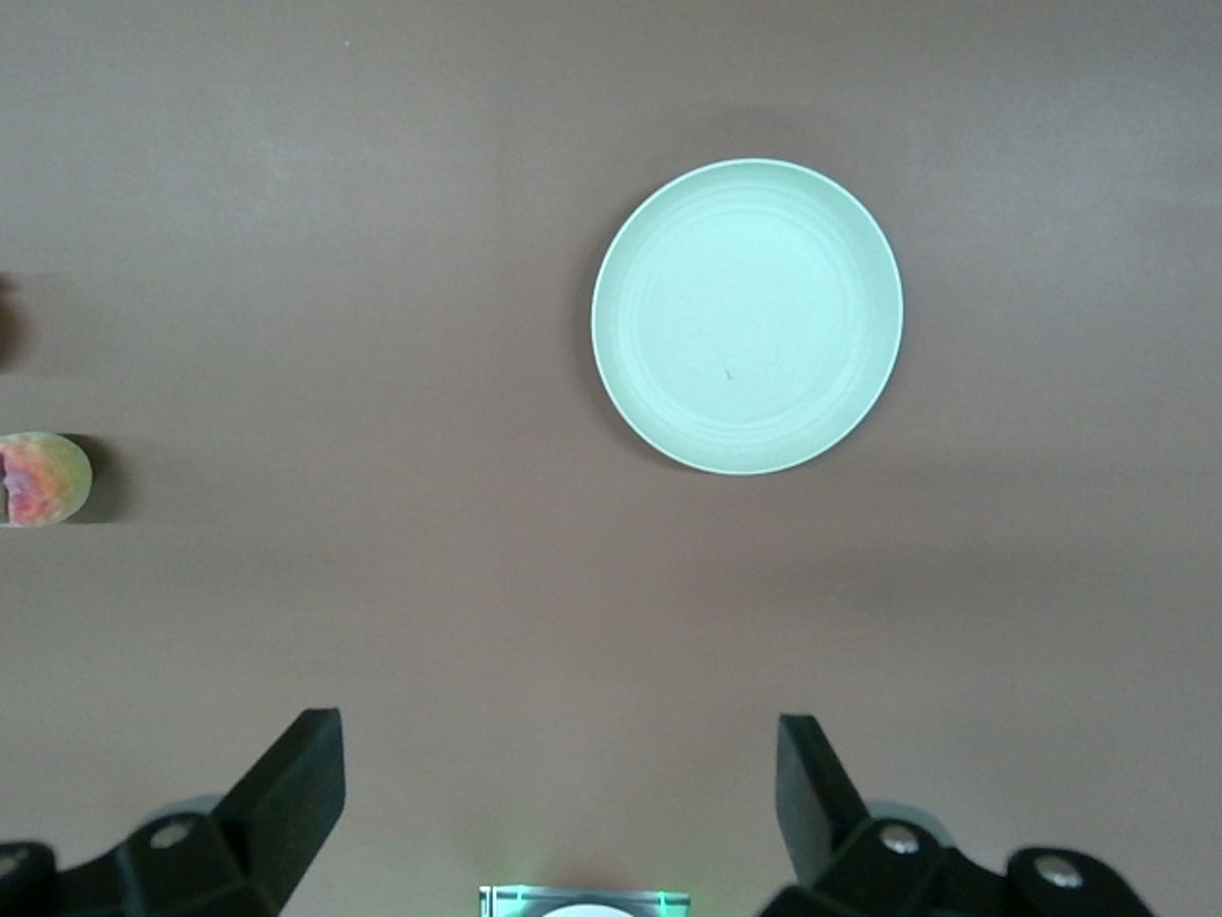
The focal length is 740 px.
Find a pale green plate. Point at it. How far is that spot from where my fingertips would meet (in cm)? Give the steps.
Where the fingertips would meet: at (567, 730), depth ≈ 16.4 cm
Pale green plate: at (749, 300), depth ≈ 54.5 cm
Forward = object depth - fingertip depth = 54.5 - 16.4 = 38.1 cm
Right of the fingertips ≈ 10.9 cm
Down from the fingertips ≈ -17.8 cm
Straight-line distance = sqrt(forward^2 + right^2 + down^2) = sqrt(38.1^2 + 10.9^2 + (-17.8)^2) = 43.4 cm
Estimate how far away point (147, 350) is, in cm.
56.0
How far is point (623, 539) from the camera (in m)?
0.590
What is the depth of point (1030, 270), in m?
0.542
